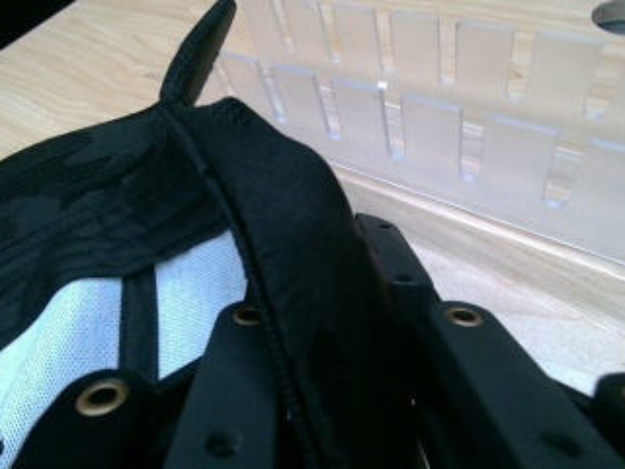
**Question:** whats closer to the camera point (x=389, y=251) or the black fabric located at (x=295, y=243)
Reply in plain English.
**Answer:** The black fabric located at (x=295, y=243) is closest.

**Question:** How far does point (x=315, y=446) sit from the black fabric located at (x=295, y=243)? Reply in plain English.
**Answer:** Looks like 1.3 in.

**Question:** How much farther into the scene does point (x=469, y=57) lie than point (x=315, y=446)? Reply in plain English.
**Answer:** Point (x=469, y=57) sits 6.8 in further back.

